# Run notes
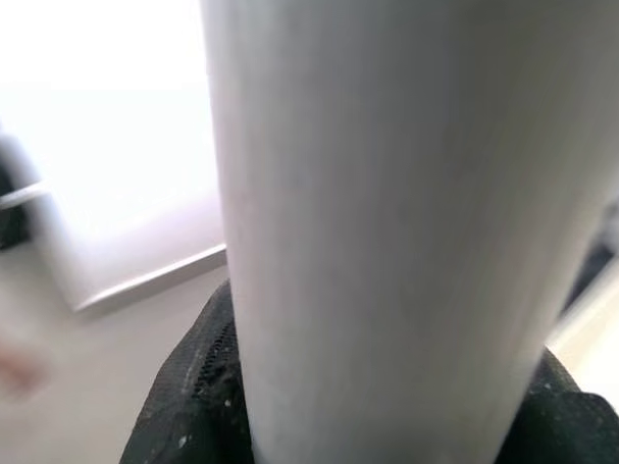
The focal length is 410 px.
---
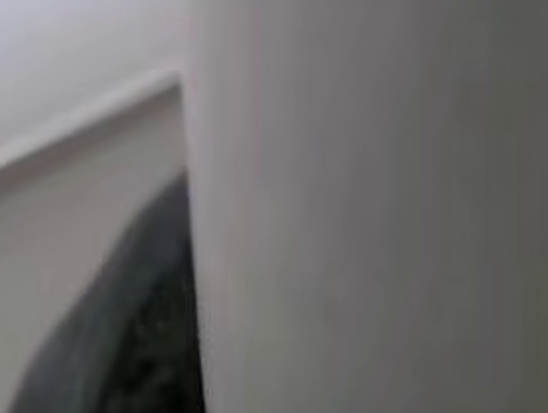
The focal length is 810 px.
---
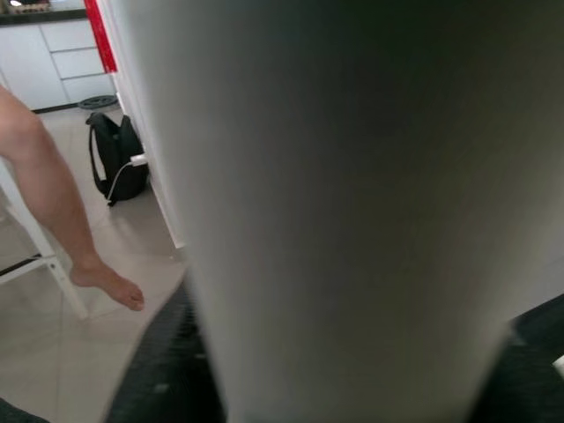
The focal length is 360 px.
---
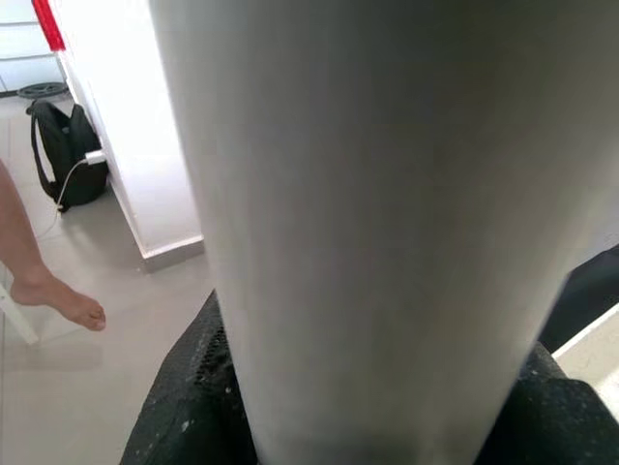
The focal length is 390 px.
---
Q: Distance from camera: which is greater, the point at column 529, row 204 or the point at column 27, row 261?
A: the point at column 27, row 261
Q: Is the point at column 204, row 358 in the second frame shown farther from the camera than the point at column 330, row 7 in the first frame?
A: yep
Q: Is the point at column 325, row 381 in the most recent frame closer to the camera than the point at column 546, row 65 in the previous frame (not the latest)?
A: nope
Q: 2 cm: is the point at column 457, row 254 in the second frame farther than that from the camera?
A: yep
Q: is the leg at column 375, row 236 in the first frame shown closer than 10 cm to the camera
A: yep
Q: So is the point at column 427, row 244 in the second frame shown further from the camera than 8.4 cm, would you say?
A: nope
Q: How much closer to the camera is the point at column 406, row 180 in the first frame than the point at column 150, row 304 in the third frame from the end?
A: 2.1 cm
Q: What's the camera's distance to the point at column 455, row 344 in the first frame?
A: 5.5 cm
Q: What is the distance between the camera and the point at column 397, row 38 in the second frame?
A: 4.6 cm
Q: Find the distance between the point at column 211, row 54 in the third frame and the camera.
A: 4.6 cm
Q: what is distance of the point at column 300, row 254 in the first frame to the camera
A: 5.3 cm
